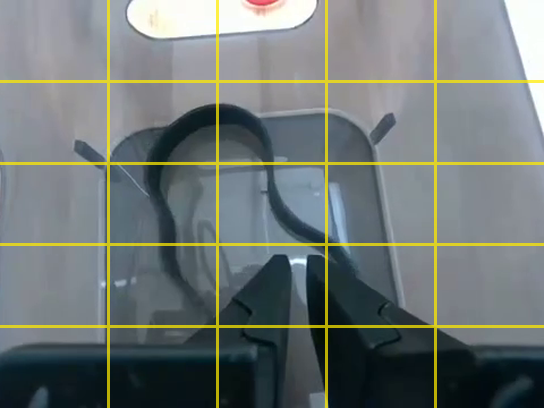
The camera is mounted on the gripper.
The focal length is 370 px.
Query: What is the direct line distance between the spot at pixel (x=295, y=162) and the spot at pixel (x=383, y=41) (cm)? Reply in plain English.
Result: Estimated: 8.0 centimetres.
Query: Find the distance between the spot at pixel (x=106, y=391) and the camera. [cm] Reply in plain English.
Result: Depth: 3.5 centimetres.
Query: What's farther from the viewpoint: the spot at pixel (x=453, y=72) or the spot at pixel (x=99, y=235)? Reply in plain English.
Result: I'd go with the spot at pixel (x=453, y=72).
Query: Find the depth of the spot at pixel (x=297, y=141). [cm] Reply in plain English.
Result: Around 16.4 centimetres.
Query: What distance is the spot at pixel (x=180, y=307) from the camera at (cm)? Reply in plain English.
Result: I'd say 14.0 centimetres.
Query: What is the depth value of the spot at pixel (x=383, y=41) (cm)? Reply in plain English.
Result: Looks like 18.2 centimetres.
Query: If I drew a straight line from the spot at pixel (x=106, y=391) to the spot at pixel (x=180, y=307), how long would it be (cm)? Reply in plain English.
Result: Roughly 10.8 centimetres.
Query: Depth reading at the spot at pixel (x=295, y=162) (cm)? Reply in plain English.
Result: About 16.1 centimetres.
